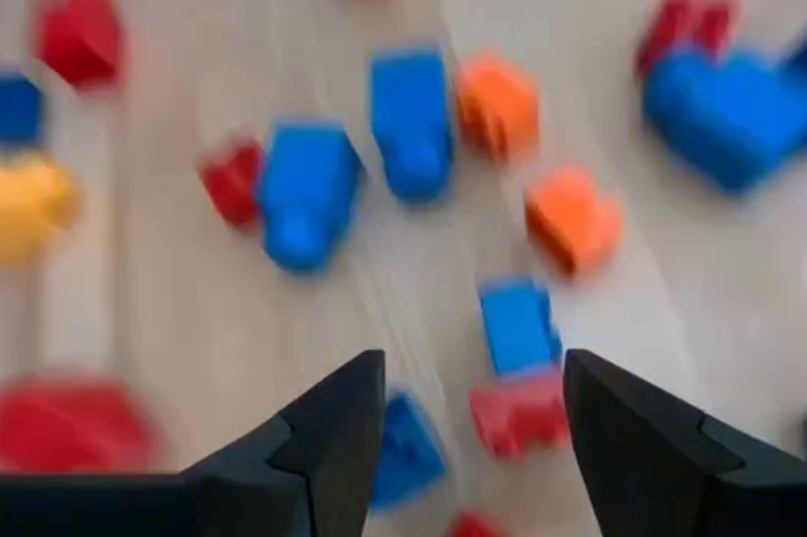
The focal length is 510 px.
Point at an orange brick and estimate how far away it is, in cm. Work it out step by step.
Position in the image: (572, 218)
Edges: (540, 185), (609, 254)
Apparent size = √((609 − 540)² + (254 − 185)²) = 98 px
Real size ≈ 3.5 cm
Depth = focal length × real size ÷ apparent size = 510 × 3.5 ÷ 98 = 18.2 cm
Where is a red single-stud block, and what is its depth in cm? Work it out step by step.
Position in the image: (520, 418)
Edges: (513, 380), (529, 448)
Apparent size = √((529 − 513)² + (448 − 380)²) = 70 px
Real size ≈ 2.2 cm
Depth = focal length × real size ÷ apparent size = 510 × 2.2 ÷ 70 = 16.0 cm
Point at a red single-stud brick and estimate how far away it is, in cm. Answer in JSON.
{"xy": [79, 29], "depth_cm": 27.2}
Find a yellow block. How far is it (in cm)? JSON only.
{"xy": [5, 210], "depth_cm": 24.5}
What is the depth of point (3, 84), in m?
0.287
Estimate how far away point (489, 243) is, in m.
0.219
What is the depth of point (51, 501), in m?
0.036
